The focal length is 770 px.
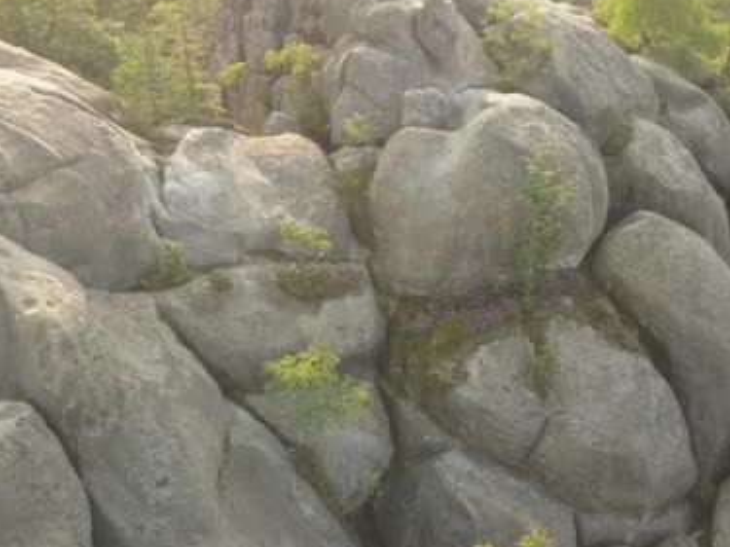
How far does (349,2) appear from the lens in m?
28.8

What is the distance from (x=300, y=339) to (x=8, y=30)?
17278 mm

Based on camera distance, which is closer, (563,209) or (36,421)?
(36,421)

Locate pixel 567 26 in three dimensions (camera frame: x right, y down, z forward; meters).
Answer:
(7.70, -9.40, 28.87)

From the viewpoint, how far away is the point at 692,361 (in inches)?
879

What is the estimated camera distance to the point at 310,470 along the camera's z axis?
20.0 m

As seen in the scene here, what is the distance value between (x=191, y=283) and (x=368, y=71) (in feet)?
32.7

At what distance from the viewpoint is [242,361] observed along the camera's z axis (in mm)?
20217

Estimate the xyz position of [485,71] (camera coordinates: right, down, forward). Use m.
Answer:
(4.25, -7.12, 26.87)

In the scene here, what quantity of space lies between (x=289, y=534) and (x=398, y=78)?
600 inches

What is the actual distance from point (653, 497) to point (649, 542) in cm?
162

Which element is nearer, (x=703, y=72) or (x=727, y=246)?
(x=727, y=246)

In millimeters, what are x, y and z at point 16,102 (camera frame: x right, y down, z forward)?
(-9064, -4473, 20864)

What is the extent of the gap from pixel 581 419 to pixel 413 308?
18.8 feet

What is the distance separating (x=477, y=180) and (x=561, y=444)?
777 cm

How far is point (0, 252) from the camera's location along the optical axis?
1825 centimetres

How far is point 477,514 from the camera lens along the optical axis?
20109 millimetres

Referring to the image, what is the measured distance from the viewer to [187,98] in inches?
1094

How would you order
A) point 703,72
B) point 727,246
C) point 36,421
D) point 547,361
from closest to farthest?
point 36,421
point 547,361
point 727,246
point 703,72

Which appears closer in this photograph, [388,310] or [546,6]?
[388,310]

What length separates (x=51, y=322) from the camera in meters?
17.1

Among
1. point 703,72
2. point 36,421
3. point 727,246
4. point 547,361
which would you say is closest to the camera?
point 36,421

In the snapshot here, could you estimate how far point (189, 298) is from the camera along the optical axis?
20.4 m
